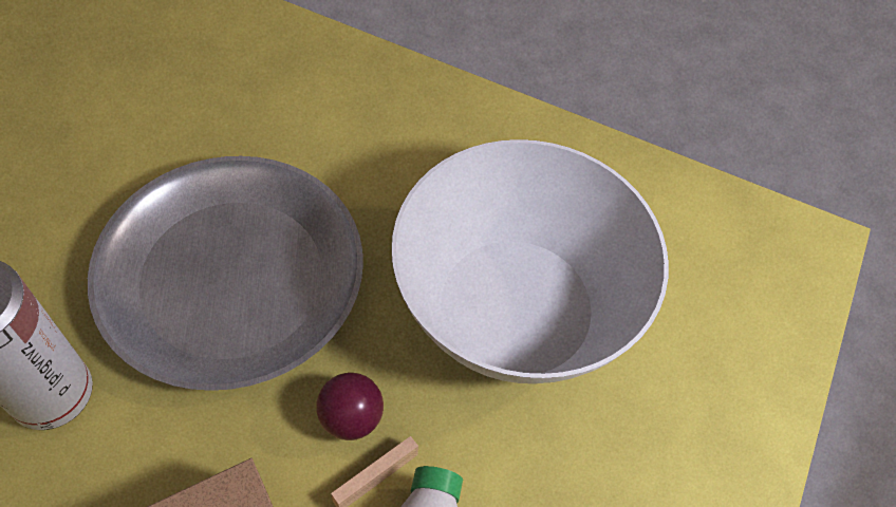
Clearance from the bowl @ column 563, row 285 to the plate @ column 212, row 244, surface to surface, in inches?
1.6
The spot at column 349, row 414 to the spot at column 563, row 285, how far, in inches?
7.4
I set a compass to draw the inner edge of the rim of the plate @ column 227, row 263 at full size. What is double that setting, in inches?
7.1
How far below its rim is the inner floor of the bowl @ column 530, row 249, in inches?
3.0
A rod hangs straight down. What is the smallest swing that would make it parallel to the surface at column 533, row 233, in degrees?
28
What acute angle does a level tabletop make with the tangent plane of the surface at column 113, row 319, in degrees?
37
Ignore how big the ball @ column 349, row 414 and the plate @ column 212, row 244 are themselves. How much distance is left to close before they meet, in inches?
0.9
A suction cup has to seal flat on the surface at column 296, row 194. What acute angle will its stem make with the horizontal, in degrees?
58
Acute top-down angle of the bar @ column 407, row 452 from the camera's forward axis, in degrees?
47
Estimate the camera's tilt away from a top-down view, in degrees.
31
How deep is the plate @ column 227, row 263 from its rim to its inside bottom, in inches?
0.7
